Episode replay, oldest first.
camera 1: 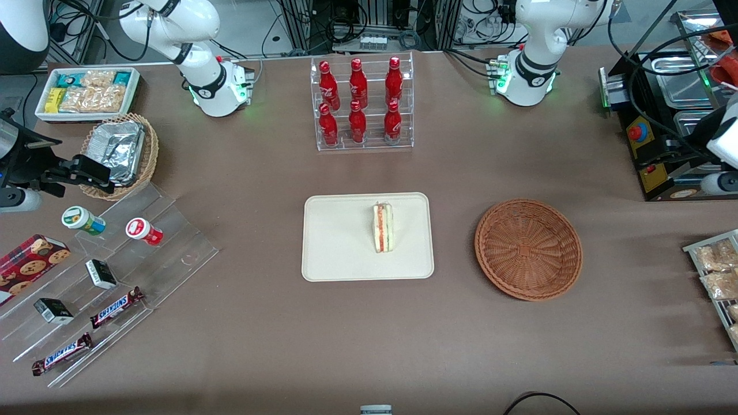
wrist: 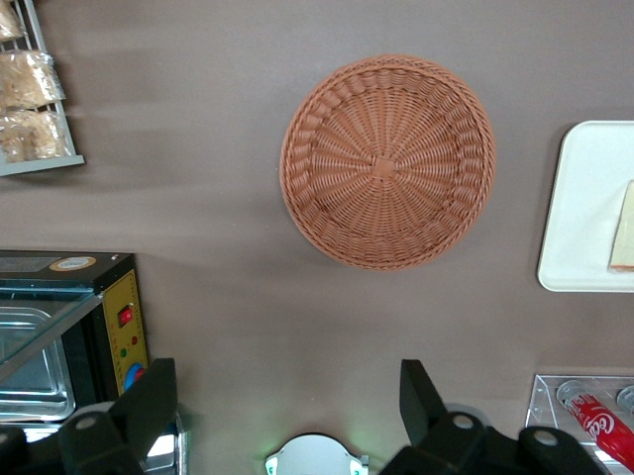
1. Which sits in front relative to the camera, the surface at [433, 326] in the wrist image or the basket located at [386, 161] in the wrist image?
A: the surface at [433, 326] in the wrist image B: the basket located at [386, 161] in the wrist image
B
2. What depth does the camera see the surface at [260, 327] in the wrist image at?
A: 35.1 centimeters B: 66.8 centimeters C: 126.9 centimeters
B
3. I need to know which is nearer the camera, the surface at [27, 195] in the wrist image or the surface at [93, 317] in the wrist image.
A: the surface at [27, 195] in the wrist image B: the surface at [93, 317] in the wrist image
B
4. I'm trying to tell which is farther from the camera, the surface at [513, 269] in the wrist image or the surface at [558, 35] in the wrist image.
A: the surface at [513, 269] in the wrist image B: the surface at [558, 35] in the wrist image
A
